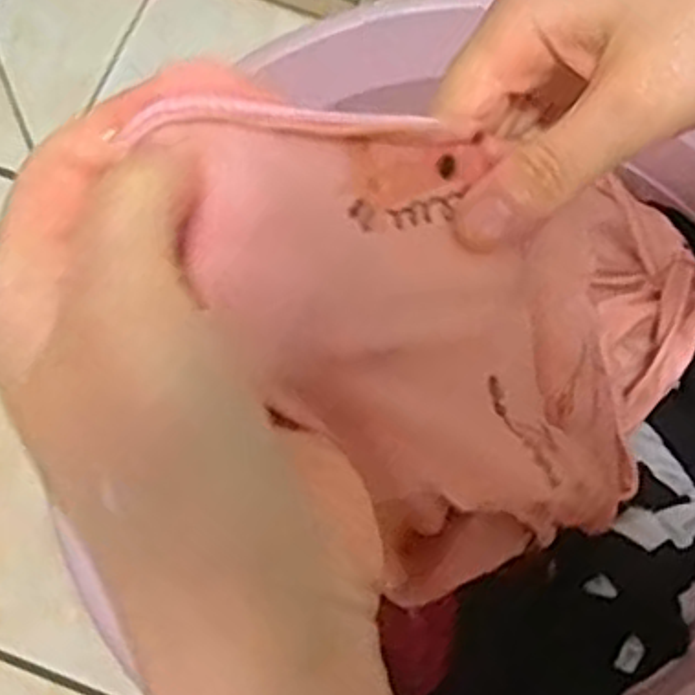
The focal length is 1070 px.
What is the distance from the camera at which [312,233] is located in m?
0.226

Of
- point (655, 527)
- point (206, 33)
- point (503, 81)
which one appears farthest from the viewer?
point (206, 33)

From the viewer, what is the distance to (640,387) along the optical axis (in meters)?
0.634

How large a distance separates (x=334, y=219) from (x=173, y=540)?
0.087 meters

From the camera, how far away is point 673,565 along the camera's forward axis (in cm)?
59.6

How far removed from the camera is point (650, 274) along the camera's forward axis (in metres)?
0.638

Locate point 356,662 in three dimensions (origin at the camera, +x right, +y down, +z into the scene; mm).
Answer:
(2, 57, 195)

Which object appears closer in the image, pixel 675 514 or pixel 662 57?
pixel 662 57

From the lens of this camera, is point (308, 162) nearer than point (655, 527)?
Yes

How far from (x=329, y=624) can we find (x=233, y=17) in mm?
745

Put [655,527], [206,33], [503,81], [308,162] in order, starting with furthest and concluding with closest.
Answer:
1. [206,33]
2. [655,527]
3. [503,81]
4. [308,162]

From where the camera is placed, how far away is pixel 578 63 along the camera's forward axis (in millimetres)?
270

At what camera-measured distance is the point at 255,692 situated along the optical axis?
0.177 m

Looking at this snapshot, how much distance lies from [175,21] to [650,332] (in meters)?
0.455

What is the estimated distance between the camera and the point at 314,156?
0.236 meters

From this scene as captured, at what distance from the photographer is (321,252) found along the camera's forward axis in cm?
22.6

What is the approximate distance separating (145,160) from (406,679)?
0.430 meters

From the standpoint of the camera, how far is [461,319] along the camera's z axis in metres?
0.268

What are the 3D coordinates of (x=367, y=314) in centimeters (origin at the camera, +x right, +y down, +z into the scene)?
(0.5, -0.7, 23.0)

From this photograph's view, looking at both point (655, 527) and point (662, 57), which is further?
point (655, 527)

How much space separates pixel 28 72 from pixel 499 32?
26.09 inches

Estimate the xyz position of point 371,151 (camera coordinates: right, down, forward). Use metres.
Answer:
(0.006, -0.046, 0.254)

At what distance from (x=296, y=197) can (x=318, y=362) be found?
0.035 metres
